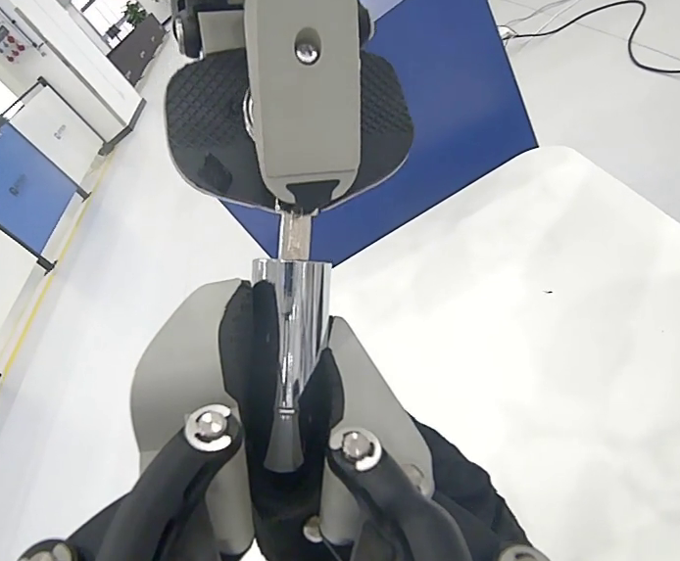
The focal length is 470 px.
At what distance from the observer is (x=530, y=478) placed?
351 mm

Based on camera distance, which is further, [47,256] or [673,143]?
[47,256]

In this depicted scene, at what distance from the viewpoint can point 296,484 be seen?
100 millimetres

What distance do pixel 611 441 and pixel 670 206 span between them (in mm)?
1085

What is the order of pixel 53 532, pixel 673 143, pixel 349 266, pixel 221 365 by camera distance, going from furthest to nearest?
pixel 53 532
pixel 673 143
pixel 349 266
pixel 221 365

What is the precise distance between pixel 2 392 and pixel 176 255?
5.304ft

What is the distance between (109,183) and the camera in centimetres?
501.4

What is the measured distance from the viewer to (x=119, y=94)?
19.943ft

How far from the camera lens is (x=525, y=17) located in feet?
7.401

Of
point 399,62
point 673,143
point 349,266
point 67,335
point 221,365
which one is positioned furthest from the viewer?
point 67,335

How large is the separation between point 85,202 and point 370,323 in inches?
213.99

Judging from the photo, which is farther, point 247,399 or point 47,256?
point 47,256

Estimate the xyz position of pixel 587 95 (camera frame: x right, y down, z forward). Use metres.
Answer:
(0.807, -0.604, 1.655)

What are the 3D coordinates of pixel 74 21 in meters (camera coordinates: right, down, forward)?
(-3.366, -3.335, 5.833)

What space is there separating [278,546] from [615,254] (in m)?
0.444

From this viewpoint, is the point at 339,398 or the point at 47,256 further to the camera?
the point at 47,256

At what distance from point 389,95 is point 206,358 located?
0.266 ft

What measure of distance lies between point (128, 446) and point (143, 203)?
2.541 metres

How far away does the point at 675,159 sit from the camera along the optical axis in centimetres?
128.8

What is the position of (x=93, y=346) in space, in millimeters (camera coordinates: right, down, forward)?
(-1374, 359, 2462)

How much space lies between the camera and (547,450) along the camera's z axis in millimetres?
359

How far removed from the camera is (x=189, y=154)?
108 millimetres

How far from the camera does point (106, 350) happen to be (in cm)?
234.2
